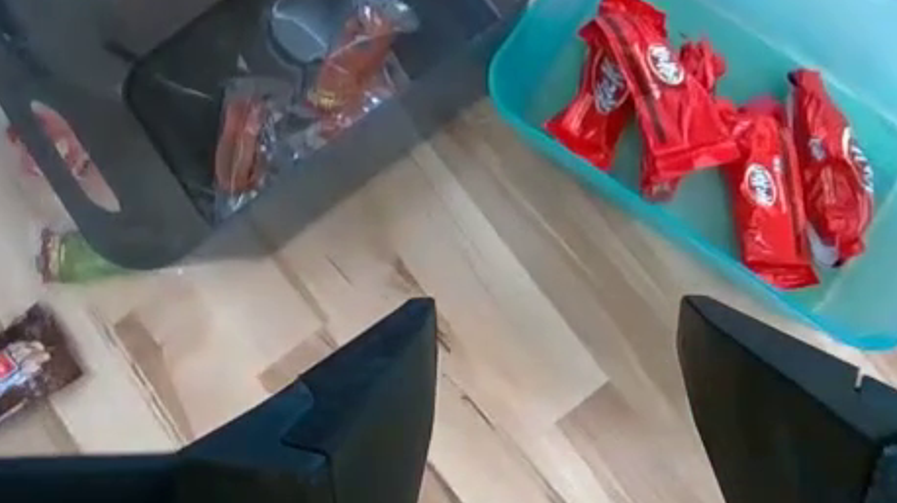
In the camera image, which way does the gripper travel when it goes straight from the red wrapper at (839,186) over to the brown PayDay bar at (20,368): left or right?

left

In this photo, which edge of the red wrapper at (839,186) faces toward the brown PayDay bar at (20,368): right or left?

left

